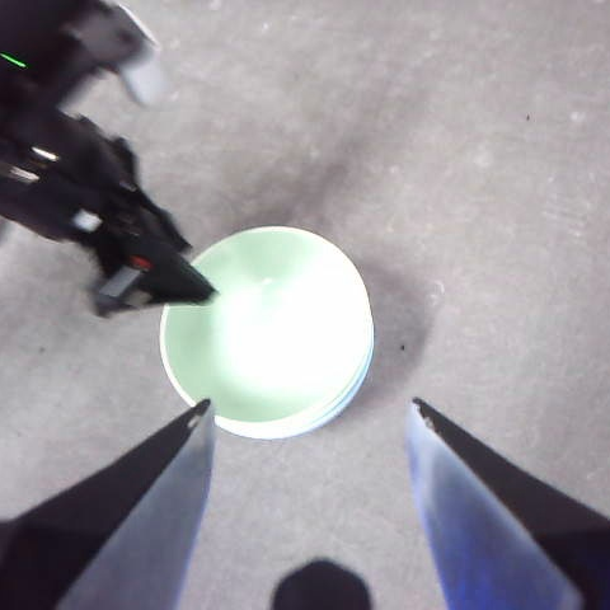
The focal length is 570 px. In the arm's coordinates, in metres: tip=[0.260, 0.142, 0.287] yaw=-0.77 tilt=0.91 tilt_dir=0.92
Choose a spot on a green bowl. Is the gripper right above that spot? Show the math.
Green bowl: at (278, 348)
Where the gripper would land: (372, 559)
Offset right in the image ≈ -0.061 m
Offset up in the image ≈ 0.140 m
Image right, in the arm's axes = (cos(yaw), sin(yaw)) = (cos(-0.77), sin(-0.77)) = (0.718, -0.696)
Image up, in the arm's axes = (-sin(yaw), cos(yaw)) = (0.696, 0.718)
Move = offset right · image right + offset up · image up = -0.061 · (0.718, -0.696) + 0.140 · (0.696, 0.718) = (0.054, 0.143) m
Target = tip + move = (0.260, 0.142) + (0.054, 0.143) = (0.314, 0.285) m
Distance to move = √(0.054² + 0.143²) = 0.153 m
Lined up (within 0.02 m)? 0.153 ≥ 0.02, so no
